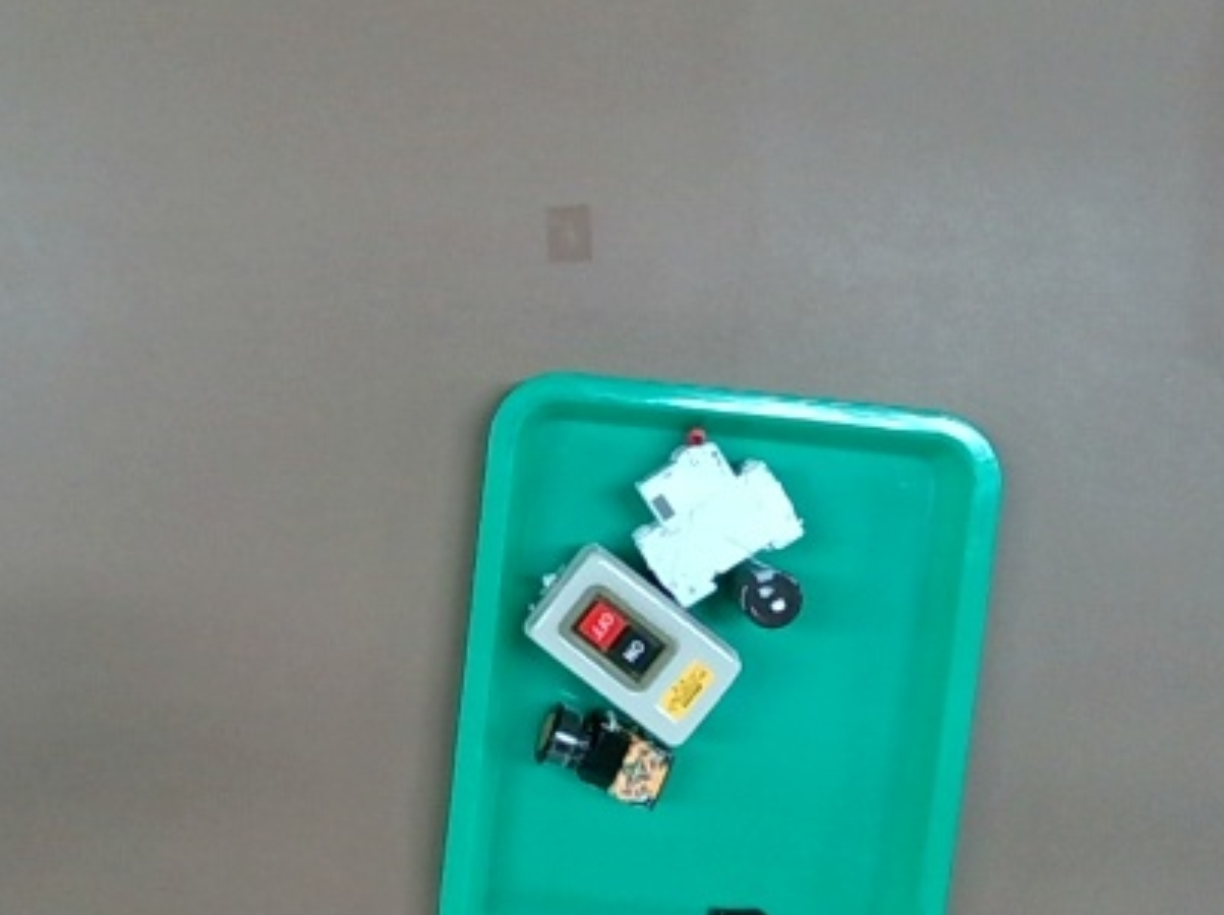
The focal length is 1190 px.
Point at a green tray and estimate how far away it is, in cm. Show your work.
Location: (810, 803)
Endpoints: (465, 674), (969, 731)
Apparent size = √((969 − 465)² + (731 − 674)²) = 507 px
Real size ≈ 26.4 cm
Depth = focal length × real size ÷ apparent size = 1190 × 26.4 ÷ 507 = 62.0 cm
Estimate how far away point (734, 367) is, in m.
0.629
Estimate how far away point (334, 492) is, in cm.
64.2
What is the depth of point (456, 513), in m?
0.640
